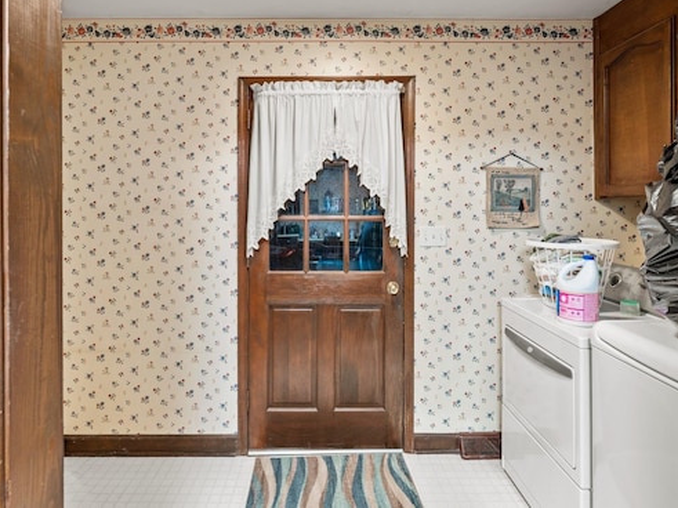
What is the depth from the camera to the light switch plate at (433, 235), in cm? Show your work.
Opposite edges: (418, 236), (448, 236)
Real span parallel to the image plane ≈ 17.5 cm
Apparent span = 448 − 418 = 30 px
Focal length ≈ 440 px
Depth = focal length × real span ÷ apparent span = 440 × 17.5 ÷ 30 = 256.7 cm
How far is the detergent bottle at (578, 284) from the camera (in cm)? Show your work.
Opposite edges: (584, 254), (583, 324)
Real span parallel to the image plane ≈ 29.4 cm
Apparent span = √((584 − 583)² + (324 − 254)²) = 70 px
Depth = focal length × real span ÷ apparent span = 440 × 29.4 ÷ 70 = 184.8 cm
